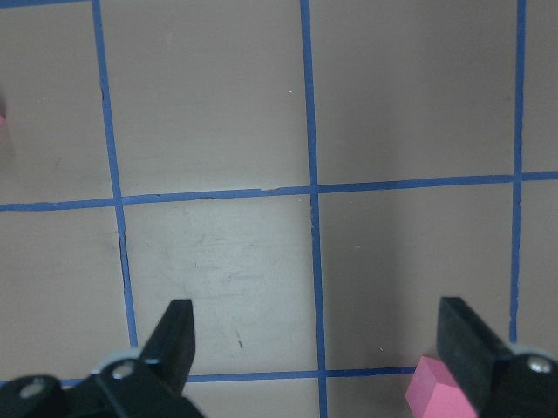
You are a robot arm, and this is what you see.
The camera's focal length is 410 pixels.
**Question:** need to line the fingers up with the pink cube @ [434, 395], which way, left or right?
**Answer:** I'm going with right.

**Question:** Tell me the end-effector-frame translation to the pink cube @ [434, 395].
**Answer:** Shift 14.7 cm right, 22.7 cm down and 25.5 cm forward.

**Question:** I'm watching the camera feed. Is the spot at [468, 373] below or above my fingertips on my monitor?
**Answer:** In the photo, the spot at [468, 373] is below the fingertips.

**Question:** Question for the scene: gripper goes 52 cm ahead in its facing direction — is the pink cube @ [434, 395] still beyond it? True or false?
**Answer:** False

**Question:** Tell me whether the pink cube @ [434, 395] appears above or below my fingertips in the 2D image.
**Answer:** In the 2D image, the pink cube @ [434, 395] is below the fingertips.

